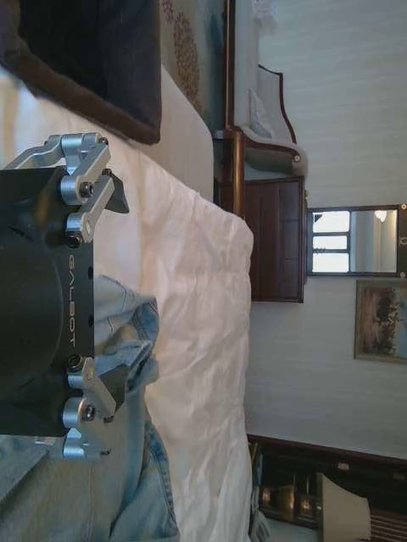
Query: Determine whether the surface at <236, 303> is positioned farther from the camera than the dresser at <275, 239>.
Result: no
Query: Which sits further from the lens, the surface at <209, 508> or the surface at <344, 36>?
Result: surface at <344, 36>
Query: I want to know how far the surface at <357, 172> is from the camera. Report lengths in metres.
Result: 3.36
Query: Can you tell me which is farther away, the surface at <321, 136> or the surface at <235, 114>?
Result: surface at <321, 136>
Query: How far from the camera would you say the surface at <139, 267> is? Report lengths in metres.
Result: 0.57
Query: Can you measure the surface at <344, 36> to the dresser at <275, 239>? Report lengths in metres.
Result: 2.20
